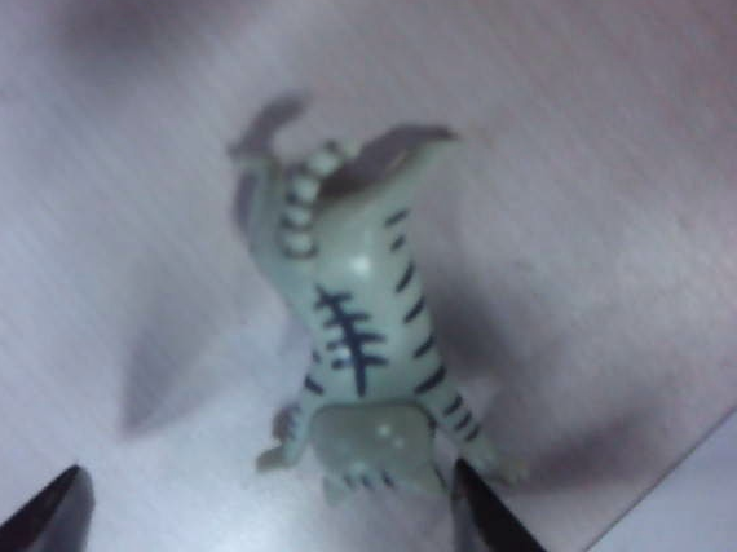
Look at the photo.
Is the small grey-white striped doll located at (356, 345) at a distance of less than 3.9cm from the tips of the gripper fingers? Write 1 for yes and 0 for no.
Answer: 1
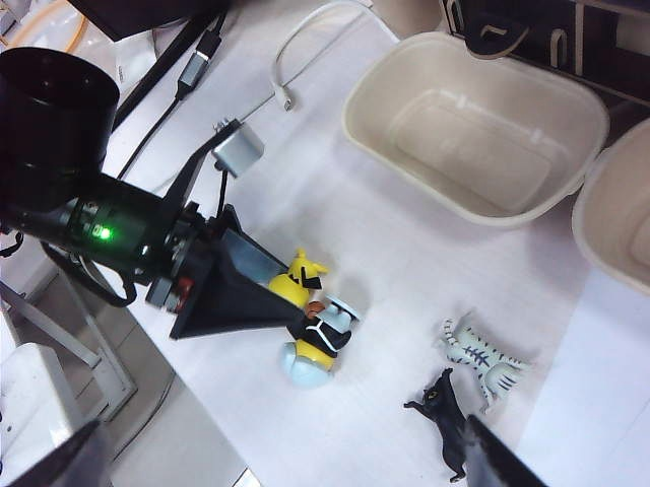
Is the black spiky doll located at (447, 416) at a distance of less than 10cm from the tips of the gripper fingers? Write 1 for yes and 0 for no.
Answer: 0
